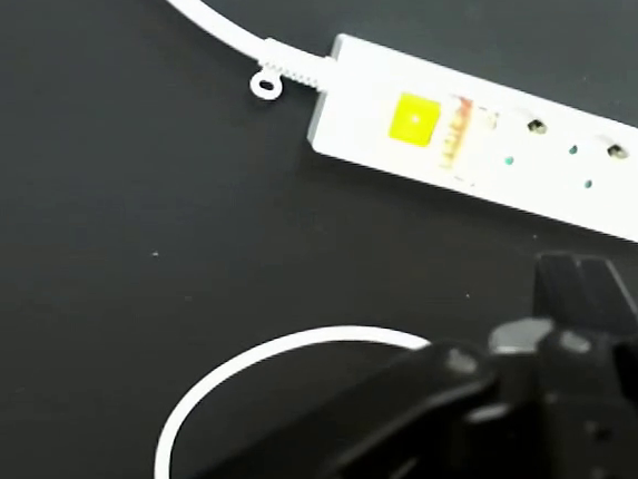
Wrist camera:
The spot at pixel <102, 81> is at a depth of 0.367 meters.
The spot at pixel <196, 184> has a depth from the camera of 0.384 meters.
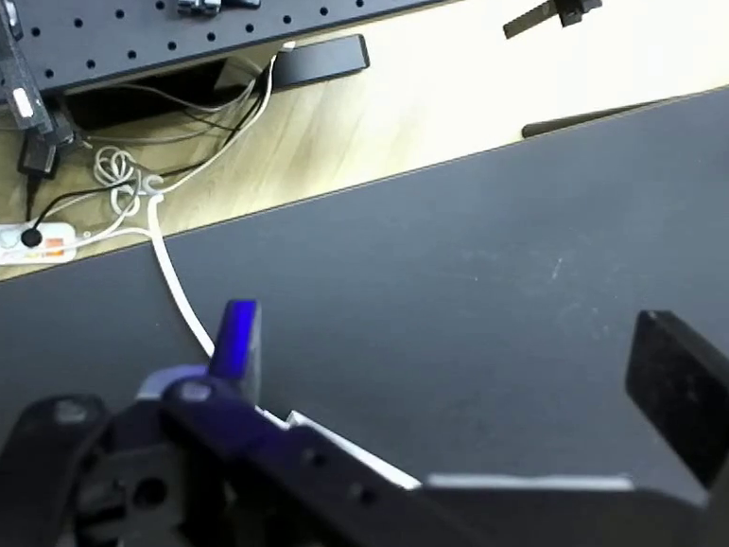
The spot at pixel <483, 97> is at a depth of 1.618 meters.
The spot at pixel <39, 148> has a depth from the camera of 1.260 meters.
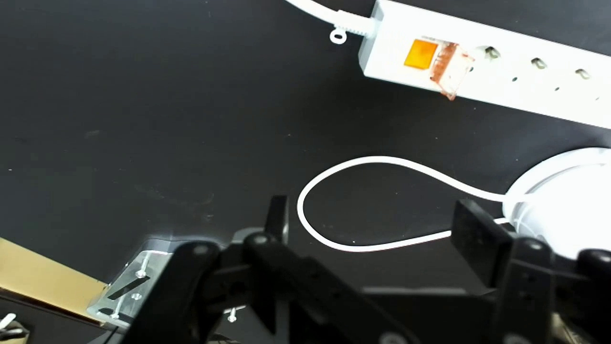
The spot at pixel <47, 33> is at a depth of 0.288 meters.
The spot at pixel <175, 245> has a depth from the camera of 0.465 meters.
